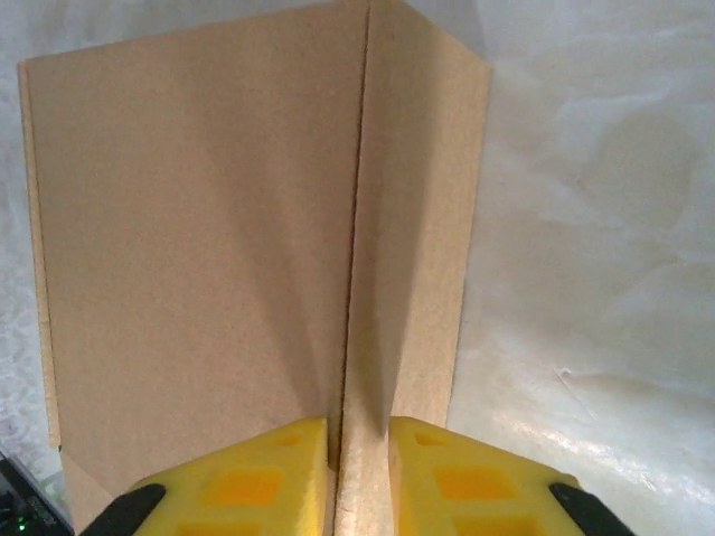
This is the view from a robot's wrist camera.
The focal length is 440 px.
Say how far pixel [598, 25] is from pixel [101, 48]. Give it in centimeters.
My estimate is 12.6 cm.

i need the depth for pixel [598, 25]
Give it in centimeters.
9.7 cm.

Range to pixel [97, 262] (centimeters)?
About 13.8 cm from the camera.

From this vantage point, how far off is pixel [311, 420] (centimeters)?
The depth is 8.6 cm.

